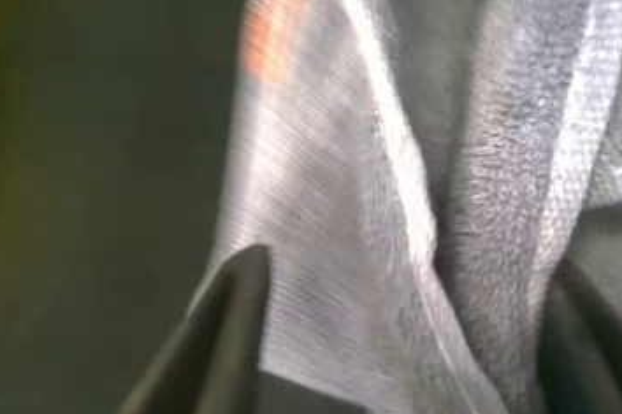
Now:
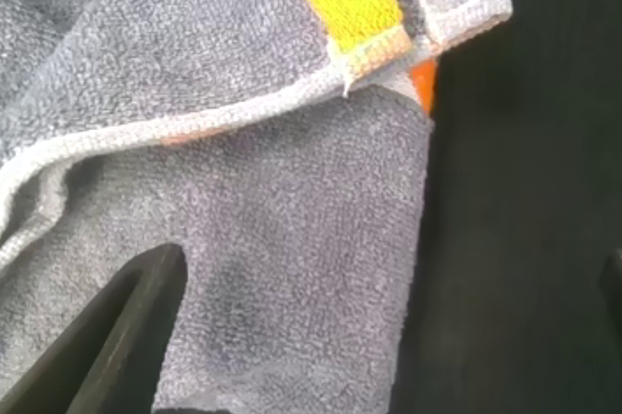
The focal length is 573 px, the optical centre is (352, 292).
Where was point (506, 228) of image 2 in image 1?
out of view
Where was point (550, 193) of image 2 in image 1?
out of view
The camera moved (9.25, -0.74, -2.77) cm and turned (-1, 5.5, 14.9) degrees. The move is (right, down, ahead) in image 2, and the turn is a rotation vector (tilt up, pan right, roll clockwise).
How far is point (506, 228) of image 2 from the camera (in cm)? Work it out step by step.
In image 1: out of view, so can't triangulate
Depth: about 21.0 cm
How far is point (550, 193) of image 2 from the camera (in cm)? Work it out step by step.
In image 1: out of view, so can't triangulate
Depth: about 21.1 cm
